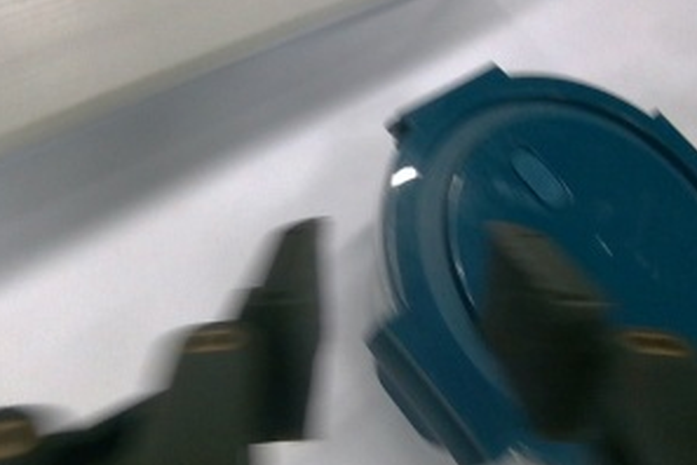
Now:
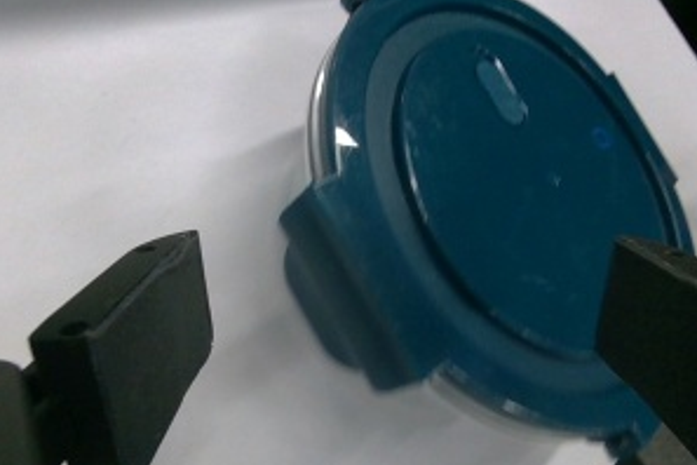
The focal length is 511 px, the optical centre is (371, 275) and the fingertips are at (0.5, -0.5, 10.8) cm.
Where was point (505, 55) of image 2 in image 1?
[540, 138]
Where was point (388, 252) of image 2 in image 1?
[455, 362]
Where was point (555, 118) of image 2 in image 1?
[597, 184]
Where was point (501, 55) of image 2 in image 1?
[535, 141]
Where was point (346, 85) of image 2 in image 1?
[399, 222]
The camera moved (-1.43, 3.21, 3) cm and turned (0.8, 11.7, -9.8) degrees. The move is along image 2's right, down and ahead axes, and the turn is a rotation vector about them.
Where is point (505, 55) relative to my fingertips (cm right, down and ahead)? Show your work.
In image 1: (540, 138)
Lens distortion: small
Corrected for the turn = (540, 138) rotated by (-0.8, -11.7, 9.8) degrees = (449, 173)
Parallax in y = 173 - 55 = 118 px
Pixels from centre = 173 - 275 = -102 px
Depth = (focal length * move down - pixels from centre * move ahead) / parallax = (511 * 3.21 - (-102) * 3) / 118 = (1640.31 - (-306)) / 118 = 1946.31 / 118 = 16.5 cm
Right of the camera = (x - centre x) * depth / focal length = (505 - 371) * 16.5 / 511 = 4.3 cm
Down from the camera = (y - centre y) * depth / focal length = (55 - 275) * 16.5 / 511 = -7.1 cm
Offset = (right, down, depth) - fingertips = (4.3, -7.1, 16.5) - (0.5, -0.5, 10.8) = (3.8, -6.6, 5.7) cm
Between the fingers? no
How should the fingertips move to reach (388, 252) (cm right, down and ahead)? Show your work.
In image 1: (455, 362)
Lens distortion: small
Corrected for the turn = (455, 362) rotated by (-0.8, -11.7, 9.8) degrees = (334, 373)
Parallax in y = 373 - 252 = 121 px
Pixels from centre = 373 - 275 = 98 px
Depth = (focal length * move down - pixels from centre * move ahead) / parallax = (511 * 3.21 - 98 * 3) / 121 = (1640.31 - 294) / 121 = 1346.31 / 121 = 11.1 cm
Right of the camera = (x - centre x) * depth / focal length = (388 - 371) * 11.1 / 511 = 0.4 cm
Down from the camera = (y - centre y) * depth / focal length = (252 - 275) * 11.1 / 511 = -0.5 cm
Offset = (right, down, depth) - fingertips = (0.4, -0.5, 11.1) - (0.5, -0.5, 10.8) = (-0.1, 0.0, 0.3) cm
Between the fingers? yes
